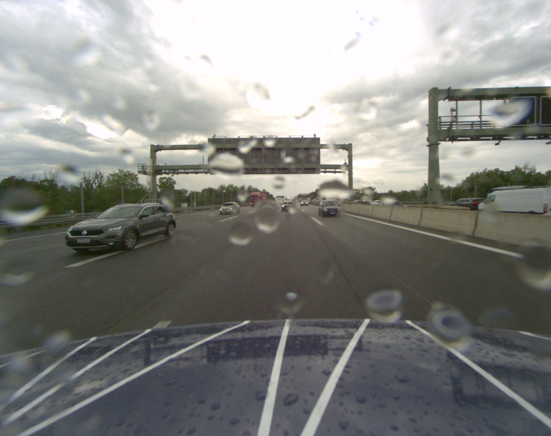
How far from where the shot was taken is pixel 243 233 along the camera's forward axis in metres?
11.8

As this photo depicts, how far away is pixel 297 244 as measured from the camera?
28.1 feet

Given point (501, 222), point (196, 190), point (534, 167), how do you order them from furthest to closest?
1. point (534, 167)
2. point (196, 190)
3. point (501, 222)

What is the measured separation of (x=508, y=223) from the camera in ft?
22.3

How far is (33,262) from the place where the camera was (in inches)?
297

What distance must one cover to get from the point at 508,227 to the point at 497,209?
16667mm

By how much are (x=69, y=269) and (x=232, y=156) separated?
30.6m

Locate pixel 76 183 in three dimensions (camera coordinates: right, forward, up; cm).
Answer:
(-2036, 2501, 362)

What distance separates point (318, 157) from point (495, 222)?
28.8 m

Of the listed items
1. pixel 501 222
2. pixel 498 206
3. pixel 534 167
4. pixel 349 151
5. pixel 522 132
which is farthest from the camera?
pixel 534 167

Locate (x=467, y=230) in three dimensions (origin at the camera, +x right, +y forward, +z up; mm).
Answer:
(7217, 8357, -476)

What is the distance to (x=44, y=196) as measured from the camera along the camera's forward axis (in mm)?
45461

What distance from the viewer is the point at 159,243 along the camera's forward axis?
32.7 feet

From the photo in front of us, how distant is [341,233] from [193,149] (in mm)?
30600

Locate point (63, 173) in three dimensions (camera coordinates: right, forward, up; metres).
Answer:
(-40.35, 46.69, 8.71)

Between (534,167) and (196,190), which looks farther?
(534,167)

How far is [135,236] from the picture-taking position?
8.38m

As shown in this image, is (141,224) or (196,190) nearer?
(141,224)

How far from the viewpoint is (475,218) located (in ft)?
26.5

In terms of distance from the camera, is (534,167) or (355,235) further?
(534,167)

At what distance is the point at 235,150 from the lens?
35.1m

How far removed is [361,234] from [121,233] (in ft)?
29.6

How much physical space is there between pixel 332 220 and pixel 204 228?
909 centimetres
